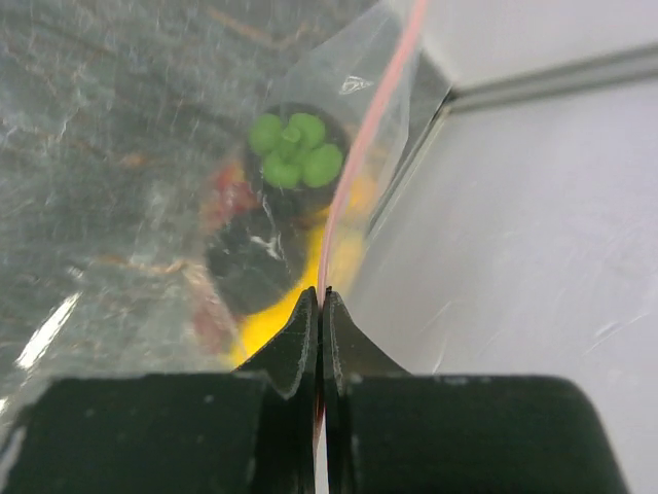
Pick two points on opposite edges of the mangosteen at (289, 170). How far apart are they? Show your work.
Physical size ~ 13.4 cm
Opposite edges: (276, 214), (309, 105)
Apparent size = sqrt((309 - 276)**2 + (214 - 105)**2) = 114 px
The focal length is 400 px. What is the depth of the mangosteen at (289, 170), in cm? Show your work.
Depth = focal length * physical size / apparent size = 400 * 13.4 / 114 = 47.0 cm
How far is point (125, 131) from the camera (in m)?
0.380
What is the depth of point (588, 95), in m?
0.433
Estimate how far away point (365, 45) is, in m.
0.493
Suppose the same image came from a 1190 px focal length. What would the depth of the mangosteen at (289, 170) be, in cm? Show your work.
Depth = focal length * physical size / apparent size = 1190 * 13.4 / 114 = 139.9 cm
